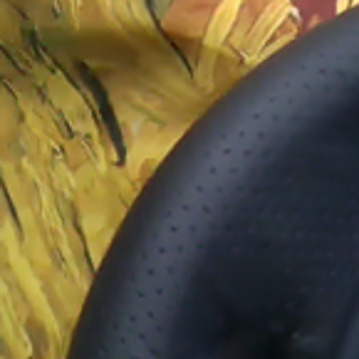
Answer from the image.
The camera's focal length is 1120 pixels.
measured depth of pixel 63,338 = 0.55 m
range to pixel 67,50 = 0.55 m
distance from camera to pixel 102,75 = 0.54 m
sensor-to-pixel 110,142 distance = 0.54 m
